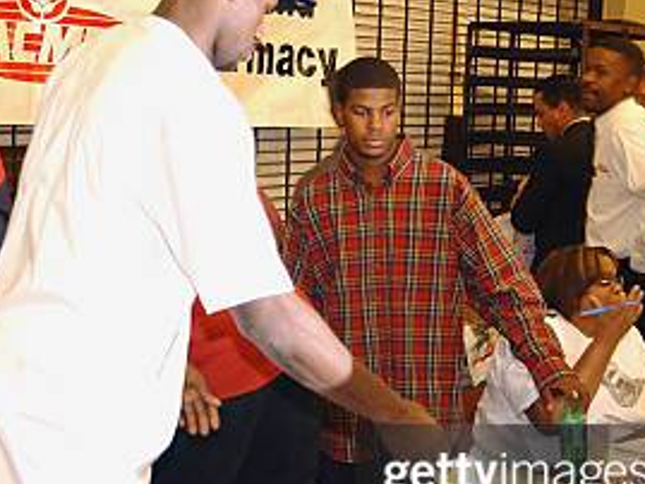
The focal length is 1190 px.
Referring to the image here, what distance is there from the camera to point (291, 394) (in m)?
2.71

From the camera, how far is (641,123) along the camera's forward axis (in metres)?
4.88

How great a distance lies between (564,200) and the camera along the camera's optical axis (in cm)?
495

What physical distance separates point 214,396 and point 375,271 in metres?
0.62

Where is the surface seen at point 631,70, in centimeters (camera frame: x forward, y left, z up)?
(498, -123, 68)

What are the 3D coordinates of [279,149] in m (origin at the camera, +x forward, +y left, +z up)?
(4.69, 0.17, 0.36)

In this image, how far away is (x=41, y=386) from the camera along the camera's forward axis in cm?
154

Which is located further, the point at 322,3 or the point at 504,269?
the point at 322,3

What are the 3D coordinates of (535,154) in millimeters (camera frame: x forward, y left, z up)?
(5405, -934, 380)

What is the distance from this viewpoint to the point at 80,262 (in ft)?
5.08

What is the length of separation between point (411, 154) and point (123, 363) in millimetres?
1495

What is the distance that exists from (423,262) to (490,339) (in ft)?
1.73

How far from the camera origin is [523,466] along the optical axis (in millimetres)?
2481

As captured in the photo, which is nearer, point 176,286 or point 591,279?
point 176,286

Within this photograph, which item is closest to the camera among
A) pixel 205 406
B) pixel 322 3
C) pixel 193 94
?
pixel 193 94

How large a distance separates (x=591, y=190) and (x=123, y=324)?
12.1 ft

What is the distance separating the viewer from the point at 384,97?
9.53 ft

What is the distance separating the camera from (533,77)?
600 cm

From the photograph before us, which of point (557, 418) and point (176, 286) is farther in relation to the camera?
point (557, 418)

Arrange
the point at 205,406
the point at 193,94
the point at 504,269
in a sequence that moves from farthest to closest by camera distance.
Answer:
the point at 504,269 > the point at 205,406 > the point at 193,94

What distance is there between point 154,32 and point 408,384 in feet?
4.90

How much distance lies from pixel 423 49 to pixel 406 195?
269 cm

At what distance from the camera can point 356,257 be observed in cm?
290
